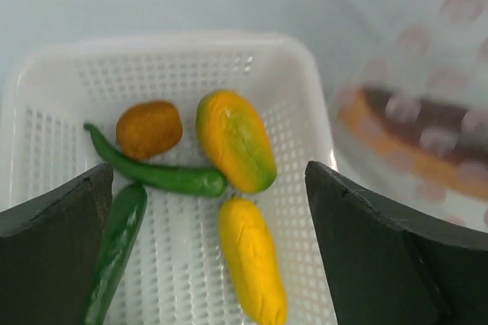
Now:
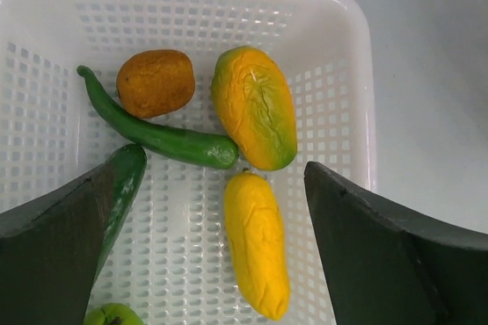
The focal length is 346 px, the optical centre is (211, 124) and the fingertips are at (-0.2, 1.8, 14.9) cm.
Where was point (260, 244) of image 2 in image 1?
[252, 258]
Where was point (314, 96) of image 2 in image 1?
[283, 124]
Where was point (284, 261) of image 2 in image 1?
[278, 274]
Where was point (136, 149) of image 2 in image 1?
[137, 187]
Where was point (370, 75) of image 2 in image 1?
[322, 101]
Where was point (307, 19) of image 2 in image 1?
[265, 62]
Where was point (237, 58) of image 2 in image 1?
[213, 100]
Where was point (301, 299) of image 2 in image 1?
[299, 309]
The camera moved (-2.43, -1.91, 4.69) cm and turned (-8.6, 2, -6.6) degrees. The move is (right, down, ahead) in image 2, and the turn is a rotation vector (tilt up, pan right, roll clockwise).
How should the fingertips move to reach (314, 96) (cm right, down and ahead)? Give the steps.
Match in image 1: (283, 124)
Lens distortion: small
Corrected for the turn = (283, 124) rotated by (8.6, -2, 6.6) degrees = (274, 80)
Parallax in x = 274 - 314 = -40 px
Pixels from centre = 274 - 211 = 63 px
Depth = (focal length × move right - pixels from centre × move ahead) / parallax = (346 × (-2.43) - 63 × 4.69) / (-40) = (-840.78 - 295.47) / (-40) = -1136.25 / (-40) = 28.4 cm
Right of the camera = (x - centre x) × depth / focal length = (314 - 211) × 28.4 / 346 = 8.5 cm
Down from the camera = (y - centre y) × depth / focal length = (96 - 124) × 28.4 / 346 = -2.3 cm
Offset = (right, down, depth) - fingertips = (8.5, -2.3, 28.4) - (-0.2, 1.8, 14.9) = (8.7, -4.1, 13.5) cm
Is that point where the fingertips would close? no
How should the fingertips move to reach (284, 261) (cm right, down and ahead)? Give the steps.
Match in image 1: (278, 274)
Lens distortion: small
Corrected for the turn = (278, 274) rotated by (8.6, -2, 6.6) degrees = (249, 221)
Parallax in y = 221 - 261 = -40 px
Pixels from centre = 221 - 124 = 97 px
Depth = (focal length × move down - pixels from centre × move ahead) / parallax = (346 × (-1.91) - 97 × 4.69) / (-40) = (-660.86 - 454.93) / (-40) = -1115.79 / (-40) = 27.9 cm
Right of the camera ≈ 6.0 cm
Down from the camera ≈ 11.3 cm
Offset = (right, down, depth) - fingertips = (6.0, 11.3, 27.9) - (-0.2, 1.8, 14.9) = (6.2, 9.5, 13.0) cm
Is that point where the fingertips would close? no
